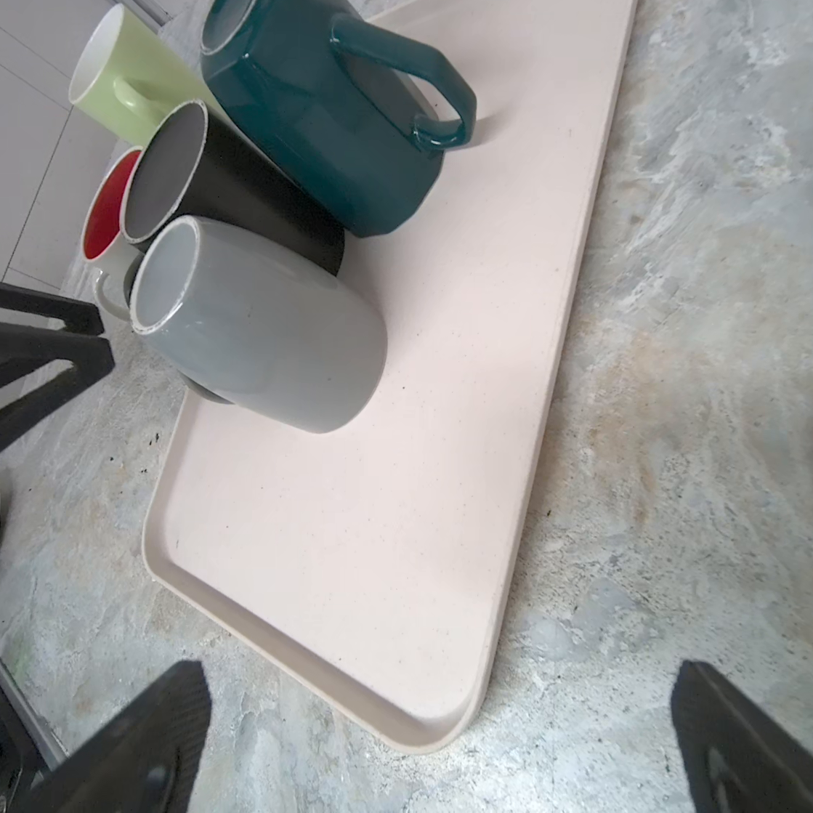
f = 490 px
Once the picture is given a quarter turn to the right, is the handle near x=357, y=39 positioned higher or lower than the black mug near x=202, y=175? lower
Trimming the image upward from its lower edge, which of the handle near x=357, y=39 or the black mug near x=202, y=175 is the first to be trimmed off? the black mug
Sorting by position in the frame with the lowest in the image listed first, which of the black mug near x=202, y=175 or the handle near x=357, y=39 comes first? the black mug
